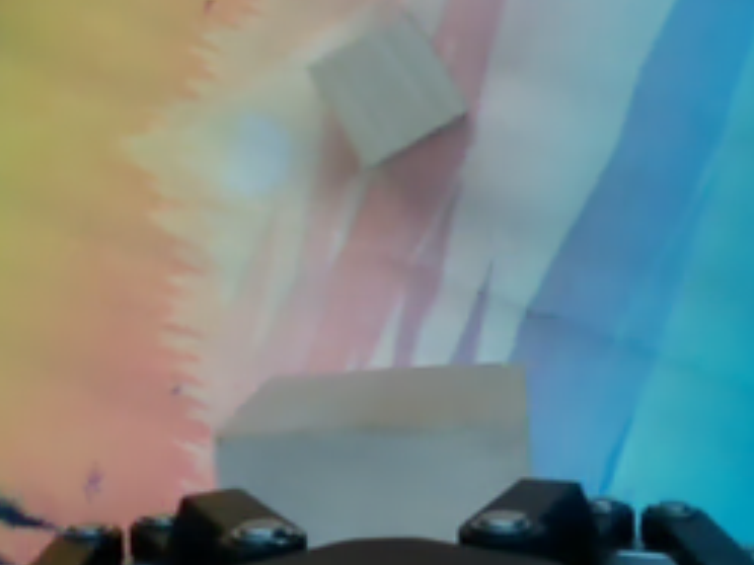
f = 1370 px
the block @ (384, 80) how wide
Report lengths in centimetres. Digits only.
2.9
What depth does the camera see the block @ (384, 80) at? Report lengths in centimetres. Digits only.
34.5
